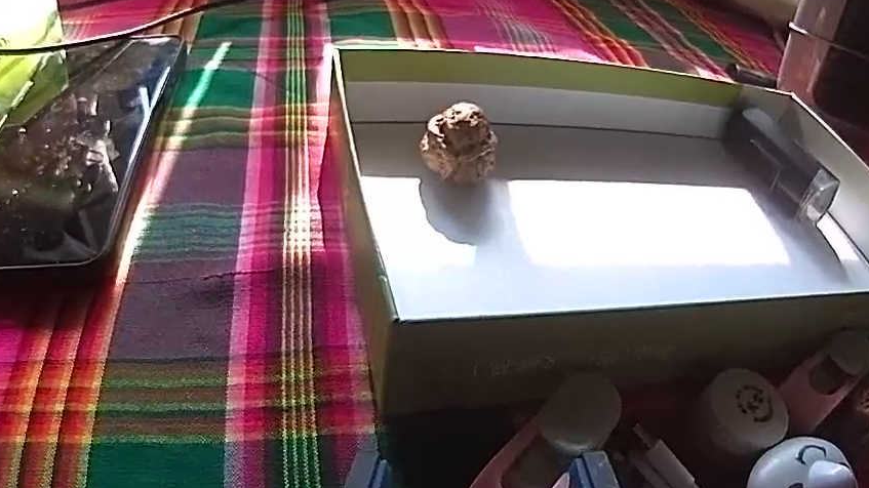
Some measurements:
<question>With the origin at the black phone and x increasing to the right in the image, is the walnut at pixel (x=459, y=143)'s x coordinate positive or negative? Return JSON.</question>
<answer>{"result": "positive"}</answer>
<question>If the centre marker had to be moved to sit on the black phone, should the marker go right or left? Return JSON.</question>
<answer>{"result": "left"}</answer>
